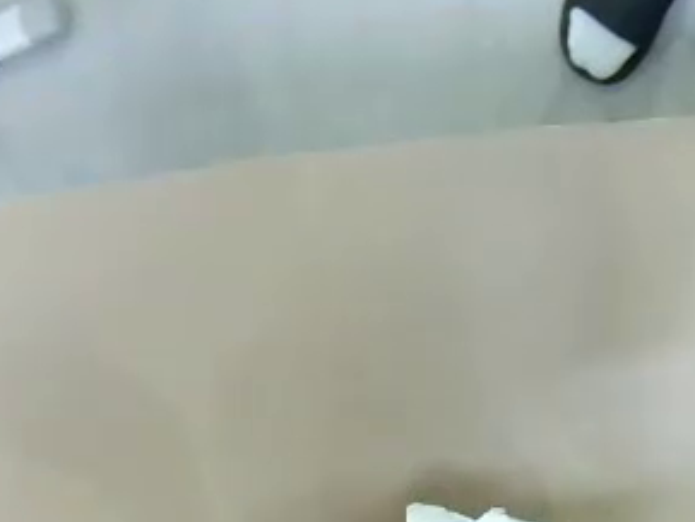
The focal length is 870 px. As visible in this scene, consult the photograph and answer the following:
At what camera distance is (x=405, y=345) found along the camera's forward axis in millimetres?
161

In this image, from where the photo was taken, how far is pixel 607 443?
161 mm

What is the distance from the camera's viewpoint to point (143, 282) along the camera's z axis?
0.531 ft

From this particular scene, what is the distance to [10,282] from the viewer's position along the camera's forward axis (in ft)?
0.535

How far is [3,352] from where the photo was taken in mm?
164

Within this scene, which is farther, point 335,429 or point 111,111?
point 111,111

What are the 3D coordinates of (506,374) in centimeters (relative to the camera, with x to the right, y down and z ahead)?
(3.0, 2.1, 16.1)

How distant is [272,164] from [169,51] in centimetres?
93.2

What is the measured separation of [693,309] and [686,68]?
0.925 metres

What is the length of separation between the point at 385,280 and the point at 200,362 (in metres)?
0.038

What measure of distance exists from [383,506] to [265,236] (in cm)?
5.6

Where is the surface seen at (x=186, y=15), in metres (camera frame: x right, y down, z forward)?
(-0.199, -0.301, 1.032)

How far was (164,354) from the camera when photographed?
16.3 cm

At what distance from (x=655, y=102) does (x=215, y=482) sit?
3.096 feet

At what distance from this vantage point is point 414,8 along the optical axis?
1018mm

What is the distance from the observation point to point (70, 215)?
16.2 centimetres

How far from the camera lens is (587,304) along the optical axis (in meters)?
0.159

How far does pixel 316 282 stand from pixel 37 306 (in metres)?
0.055

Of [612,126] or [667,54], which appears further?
[667,54]

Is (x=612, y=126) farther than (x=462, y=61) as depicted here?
No

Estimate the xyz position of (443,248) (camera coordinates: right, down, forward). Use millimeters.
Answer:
(17, -2, 159)
